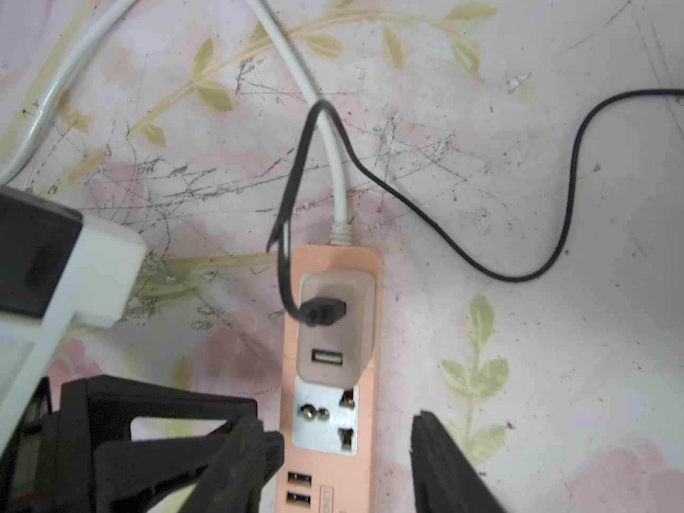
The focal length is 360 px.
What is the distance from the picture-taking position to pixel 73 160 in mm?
248

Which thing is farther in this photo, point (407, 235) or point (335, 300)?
point (407, 235)

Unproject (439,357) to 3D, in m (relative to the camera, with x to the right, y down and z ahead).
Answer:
(0.055, 0.052, 0.207)

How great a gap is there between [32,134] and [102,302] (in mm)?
213

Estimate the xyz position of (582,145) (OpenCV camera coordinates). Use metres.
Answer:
(0.130, -0.057, 0.192)

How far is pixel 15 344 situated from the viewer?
0.353 feet

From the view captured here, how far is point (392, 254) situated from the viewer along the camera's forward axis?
0.211 m

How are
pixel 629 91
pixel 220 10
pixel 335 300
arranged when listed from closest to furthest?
pixel 335 300
pixel 629 91
pixel 220 10

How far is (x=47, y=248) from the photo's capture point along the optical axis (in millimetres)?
105

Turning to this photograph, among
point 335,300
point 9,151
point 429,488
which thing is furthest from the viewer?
point 9,151

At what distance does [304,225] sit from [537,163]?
0.448 ft

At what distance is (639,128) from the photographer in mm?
187

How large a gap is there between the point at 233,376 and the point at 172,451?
92mm

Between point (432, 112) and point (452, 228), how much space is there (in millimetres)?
64

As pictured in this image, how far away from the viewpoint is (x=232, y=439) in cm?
8.5

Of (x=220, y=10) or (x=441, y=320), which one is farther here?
(x=220, y=10)

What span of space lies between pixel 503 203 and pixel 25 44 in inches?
14.10

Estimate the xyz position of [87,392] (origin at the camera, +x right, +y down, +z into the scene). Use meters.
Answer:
(-0.109, 0.053, 0.153)

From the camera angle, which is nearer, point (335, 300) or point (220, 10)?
point (335, 300)

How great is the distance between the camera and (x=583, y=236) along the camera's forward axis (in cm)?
19.3

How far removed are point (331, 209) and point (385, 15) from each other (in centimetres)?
11.5

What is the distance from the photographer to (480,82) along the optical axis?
0.657ft

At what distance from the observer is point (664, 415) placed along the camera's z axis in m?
0.189
